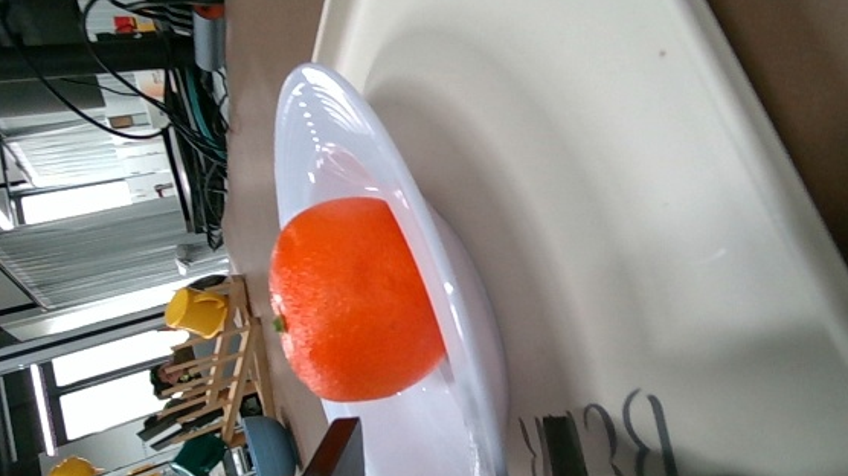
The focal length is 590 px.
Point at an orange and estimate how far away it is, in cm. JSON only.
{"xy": [356, 319], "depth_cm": 18.4}
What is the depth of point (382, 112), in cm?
25.0
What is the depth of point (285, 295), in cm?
19.4
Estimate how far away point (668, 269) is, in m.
0.126
